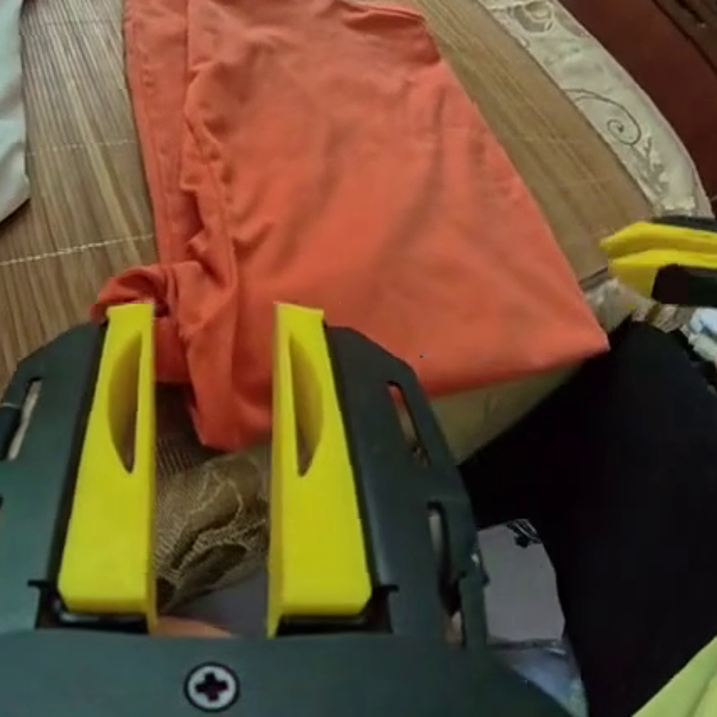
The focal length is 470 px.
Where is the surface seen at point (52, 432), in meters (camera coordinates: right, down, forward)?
(-0.053, 0.014, 0.072)

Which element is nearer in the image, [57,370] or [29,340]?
[57,370]

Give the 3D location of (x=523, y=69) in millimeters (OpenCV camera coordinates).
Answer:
(282, -426, 650)

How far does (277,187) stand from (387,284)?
3.20 inches

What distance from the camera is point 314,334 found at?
0.362 ft

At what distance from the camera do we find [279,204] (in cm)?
24.6

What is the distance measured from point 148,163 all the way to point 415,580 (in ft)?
0.778

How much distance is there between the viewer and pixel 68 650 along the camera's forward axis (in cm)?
4.4

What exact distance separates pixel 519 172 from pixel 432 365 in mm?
302

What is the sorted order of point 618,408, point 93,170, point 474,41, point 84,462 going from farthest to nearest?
point 474,41
point 618,408
point 93,170
point 84,462

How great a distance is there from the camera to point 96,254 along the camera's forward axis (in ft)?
0.642

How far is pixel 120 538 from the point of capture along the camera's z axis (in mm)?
64

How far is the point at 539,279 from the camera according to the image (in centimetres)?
35.5

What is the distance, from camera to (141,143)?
22.8 centimetres

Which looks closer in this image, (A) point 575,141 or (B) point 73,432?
(B) point 73,432

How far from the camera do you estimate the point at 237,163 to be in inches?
9.62

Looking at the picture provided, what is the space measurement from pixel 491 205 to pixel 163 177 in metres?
0.252

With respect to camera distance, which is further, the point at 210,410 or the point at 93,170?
the point at 93,170

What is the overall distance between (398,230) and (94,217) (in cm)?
17.7

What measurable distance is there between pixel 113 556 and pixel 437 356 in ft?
0.732

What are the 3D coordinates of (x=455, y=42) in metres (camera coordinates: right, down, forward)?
(0.156, -0.407, 0.557)

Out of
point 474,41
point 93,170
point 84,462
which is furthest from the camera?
point 474,41

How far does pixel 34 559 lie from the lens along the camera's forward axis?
2.19 inches
